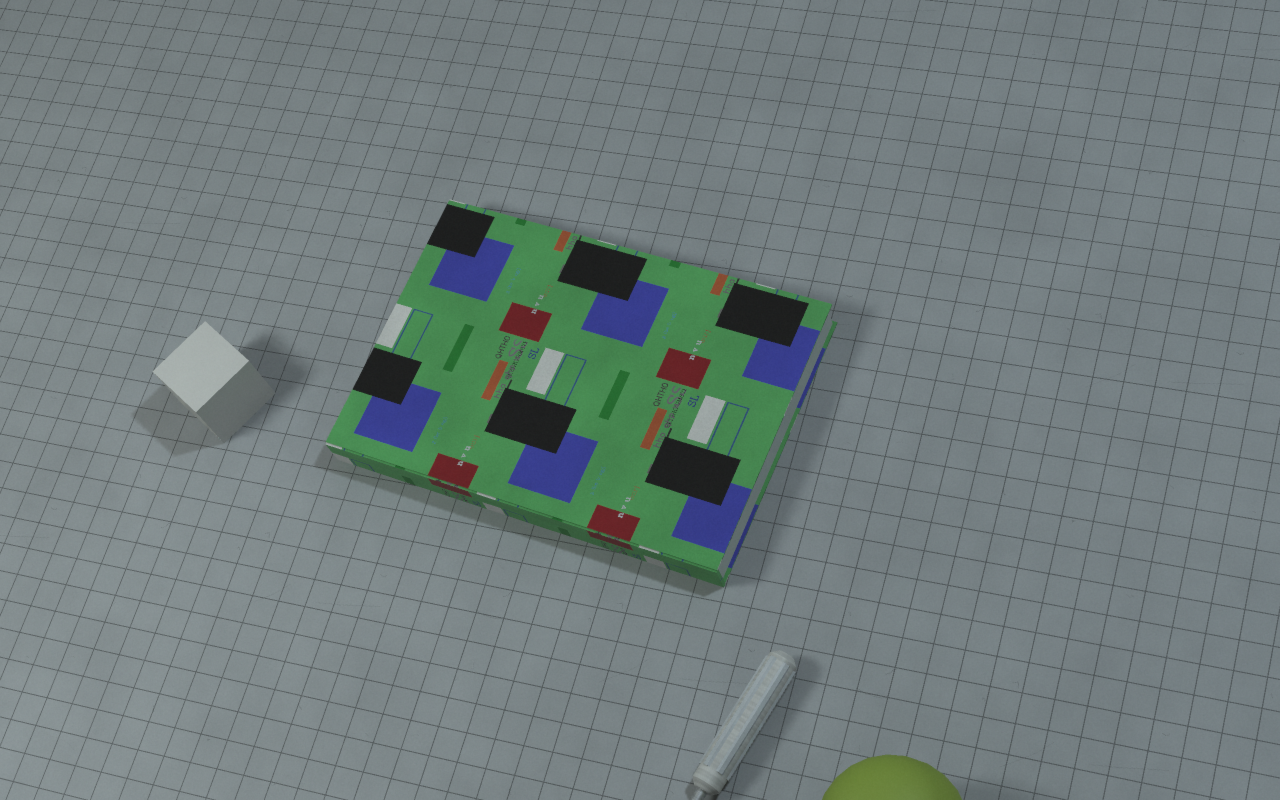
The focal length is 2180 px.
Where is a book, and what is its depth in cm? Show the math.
Position in the image: (586, 388)
Endpoints: (389, 317), (783, 447)
Apparent size = √((783 − 389)² + (447 − 317)²) = 415 px
Real size ≈ 22.3 cm
Distance = focal length × real size ÷ apparent size = 2180 × 22.3 ÷ 415 = 117.1 cm
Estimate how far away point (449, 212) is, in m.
1.16
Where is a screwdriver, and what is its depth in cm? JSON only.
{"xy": [743, 724], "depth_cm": 100.6}
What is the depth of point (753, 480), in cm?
105.4
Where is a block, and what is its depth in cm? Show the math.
Position in the image: (214, 382)
Endpoints: (179, 346), (250, 417)
Apparent size = √((250 − 179)² + (417 − 346)²) = 100 px
Real size ≈ 5.2 cm
Distance = focal length × real size ÷ apparent size = 2180 × 5.2 ÷ 100 = 113.4 cm
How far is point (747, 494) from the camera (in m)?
1.05
